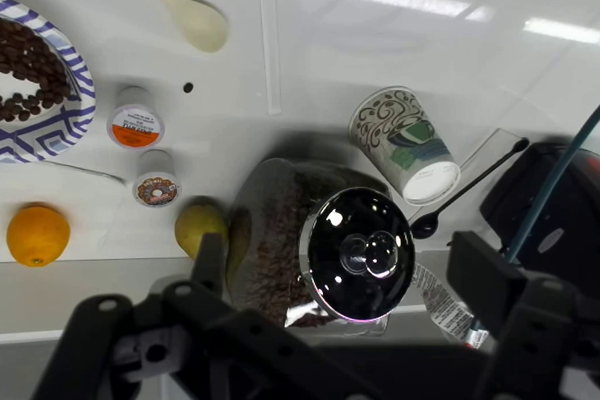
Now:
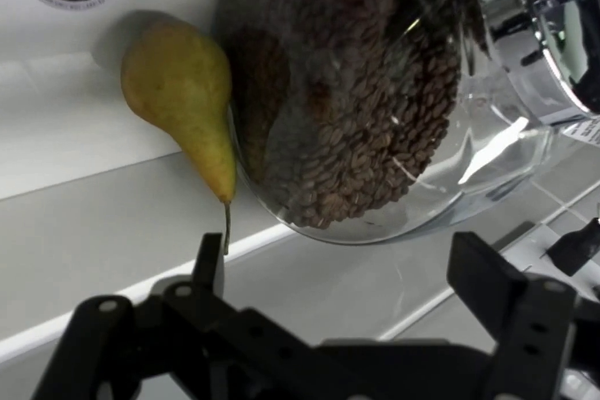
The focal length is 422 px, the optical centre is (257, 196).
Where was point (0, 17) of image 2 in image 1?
[128, 194]
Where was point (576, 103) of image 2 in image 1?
[337, 313]
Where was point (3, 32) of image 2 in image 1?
[128, 199]
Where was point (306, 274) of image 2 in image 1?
hidden
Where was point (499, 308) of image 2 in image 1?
on the gripper
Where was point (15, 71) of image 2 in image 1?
[129, 213]
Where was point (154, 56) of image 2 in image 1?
[188, 222]
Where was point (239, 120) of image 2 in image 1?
[228, 257]
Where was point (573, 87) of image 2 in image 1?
[335, 306]
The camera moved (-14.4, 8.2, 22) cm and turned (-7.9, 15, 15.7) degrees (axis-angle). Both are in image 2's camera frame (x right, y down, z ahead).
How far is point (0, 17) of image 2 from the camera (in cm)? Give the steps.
Match in image 1: (128, 194)
Lens distortion: small
With the camera's turn undone = (128, 194) rotated by (7.9, -15, -15.7) degrees = (-10, 188)
Disparity in y = 188 - 17 = 171 px
Pixels from centre = 188 - 196 = -8 px
Depth = (focal length × move down - pixels from centre × move ahead) / disparity = (422 × 8.2 - (-8) × 22) / 171 = (3460.4 - (-176)) / 171 = 3636.4 / 171 = 21.3 cm
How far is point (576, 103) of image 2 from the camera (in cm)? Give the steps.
Match in image 1: (337, 313)
Lens distortion: small
With the camera's turn undone = (337, 313) rotated by (7.9, -15, -15.7) degrees = (246, 241)
Disparity in x = 246 - 576 = -330 px
Pixels from centre = 246 - 257 = -11 px
Depth = (focal length × move right - pixels from centre × move ahead) / disparity = (422 × (-14.4) - (-11) × 22) / (-330) = (-6076.8 - (-242)) / (-330) = -5834.8 / (-330) = 17.7 cm
